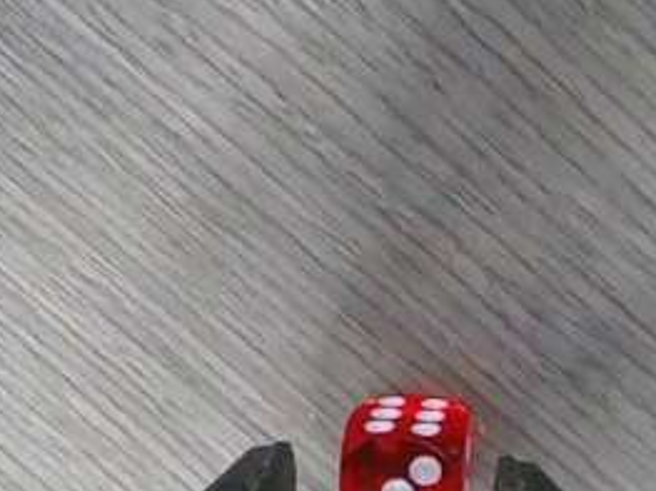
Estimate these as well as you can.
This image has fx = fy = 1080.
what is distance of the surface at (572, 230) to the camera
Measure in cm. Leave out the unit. 15.3
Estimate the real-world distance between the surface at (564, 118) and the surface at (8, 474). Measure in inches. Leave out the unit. 4.3
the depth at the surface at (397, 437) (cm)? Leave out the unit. 14.8
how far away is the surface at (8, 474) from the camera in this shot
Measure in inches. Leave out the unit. 7.2
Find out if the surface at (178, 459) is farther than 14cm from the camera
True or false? True
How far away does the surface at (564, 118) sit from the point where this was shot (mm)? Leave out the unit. 150
